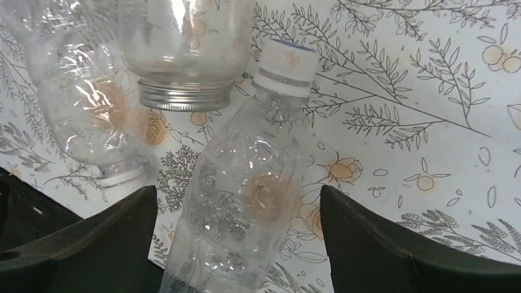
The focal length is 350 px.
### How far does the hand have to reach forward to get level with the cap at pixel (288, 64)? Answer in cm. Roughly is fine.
6 cm

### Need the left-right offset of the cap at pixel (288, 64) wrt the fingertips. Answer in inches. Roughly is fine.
1 in to the right

